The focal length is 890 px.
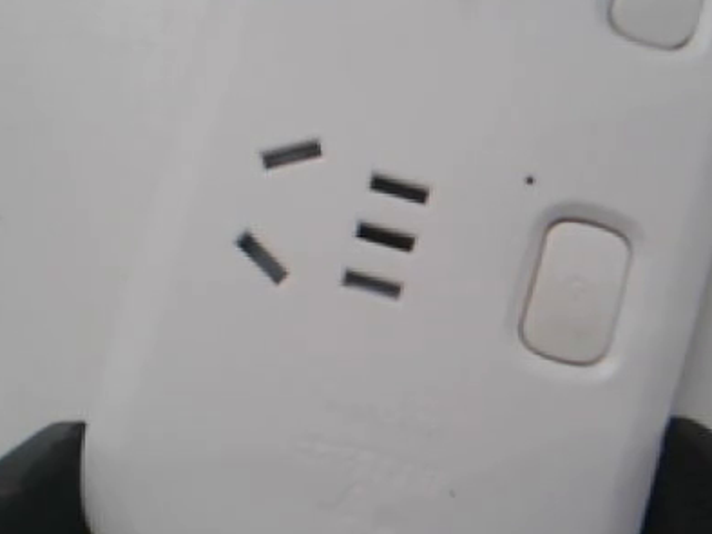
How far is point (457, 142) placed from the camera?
0.112 metres

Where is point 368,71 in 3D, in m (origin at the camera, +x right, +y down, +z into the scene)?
(0.002, -0.025, 0.112)

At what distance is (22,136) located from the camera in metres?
0.140

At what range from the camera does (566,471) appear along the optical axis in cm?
10.9

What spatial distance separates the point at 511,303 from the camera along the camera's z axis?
0.111 m

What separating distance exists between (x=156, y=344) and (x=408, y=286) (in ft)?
0.103

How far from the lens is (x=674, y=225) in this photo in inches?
4.42

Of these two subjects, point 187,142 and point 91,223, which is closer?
point 187,142

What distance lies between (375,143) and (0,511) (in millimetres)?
60

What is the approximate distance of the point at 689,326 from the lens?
0.373 ft

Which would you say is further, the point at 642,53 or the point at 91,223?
the point at 91,223

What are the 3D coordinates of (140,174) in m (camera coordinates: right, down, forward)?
(-0.034, -0.014, 0.140)

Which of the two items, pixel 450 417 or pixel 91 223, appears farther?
pixel 91 223

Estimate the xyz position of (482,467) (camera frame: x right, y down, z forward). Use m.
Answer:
(0.016, 0.025, 0.109)

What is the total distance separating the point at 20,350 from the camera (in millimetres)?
138

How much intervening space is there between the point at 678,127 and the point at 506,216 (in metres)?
0.024

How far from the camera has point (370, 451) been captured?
108 mm

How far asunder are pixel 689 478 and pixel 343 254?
4.9cm

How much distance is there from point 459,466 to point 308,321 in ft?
0.084

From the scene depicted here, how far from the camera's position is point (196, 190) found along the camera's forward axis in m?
0.112

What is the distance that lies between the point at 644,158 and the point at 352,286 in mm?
40
